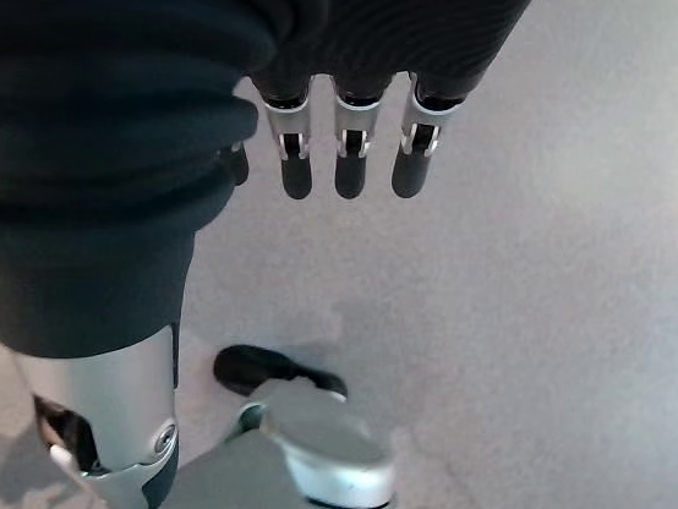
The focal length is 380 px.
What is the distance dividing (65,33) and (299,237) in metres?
0.544

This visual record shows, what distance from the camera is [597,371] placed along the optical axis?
0.555 meters

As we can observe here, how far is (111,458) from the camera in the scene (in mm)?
97

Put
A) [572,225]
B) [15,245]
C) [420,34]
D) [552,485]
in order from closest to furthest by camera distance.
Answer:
[15,245] < [420,34] < [552,485] < [572,225]

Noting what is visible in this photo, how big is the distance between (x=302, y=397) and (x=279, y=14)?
0.704ft

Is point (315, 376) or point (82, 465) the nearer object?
point (82, 465)

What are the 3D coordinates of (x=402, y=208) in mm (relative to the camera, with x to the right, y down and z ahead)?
(95, -69, 599)

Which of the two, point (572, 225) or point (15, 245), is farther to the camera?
point (572, 225)

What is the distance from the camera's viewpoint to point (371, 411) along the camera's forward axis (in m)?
0.540

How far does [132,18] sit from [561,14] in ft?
2.649

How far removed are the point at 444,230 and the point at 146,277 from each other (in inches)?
21.92

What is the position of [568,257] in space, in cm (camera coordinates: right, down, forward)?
(33.0, 0.6, 58.8)

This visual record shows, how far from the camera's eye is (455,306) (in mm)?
571

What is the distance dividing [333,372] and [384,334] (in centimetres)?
9.3

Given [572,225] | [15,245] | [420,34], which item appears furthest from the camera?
[572,225]

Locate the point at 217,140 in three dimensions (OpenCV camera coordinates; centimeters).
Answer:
(-2.1, -2.0, 6.7)

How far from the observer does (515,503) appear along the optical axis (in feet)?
1.696

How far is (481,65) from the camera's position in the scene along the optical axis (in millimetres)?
108

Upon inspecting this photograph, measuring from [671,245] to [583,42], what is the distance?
34.0 cm

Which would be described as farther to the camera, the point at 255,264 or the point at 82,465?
the point at 255,264

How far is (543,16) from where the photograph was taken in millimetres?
666

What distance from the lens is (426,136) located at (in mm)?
163

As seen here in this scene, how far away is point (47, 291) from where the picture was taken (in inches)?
2.60
